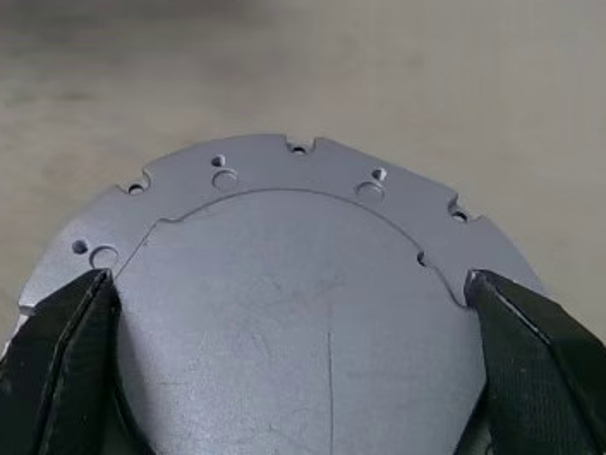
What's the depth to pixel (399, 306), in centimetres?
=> Somewhere near 10.2 centimetres.
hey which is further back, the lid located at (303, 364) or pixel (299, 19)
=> My answer is pixel (299, 19).
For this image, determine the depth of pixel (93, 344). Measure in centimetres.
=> Its depth is about 8.8 centimetres.
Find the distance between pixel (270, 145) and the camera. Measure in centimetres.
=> It's 11.9 centimetres away.
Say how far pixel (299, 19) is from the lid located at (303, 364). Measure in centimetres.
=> It comes to 13.7 centimetres.
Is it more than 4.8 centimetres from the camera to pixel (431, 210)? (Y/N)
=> Y.
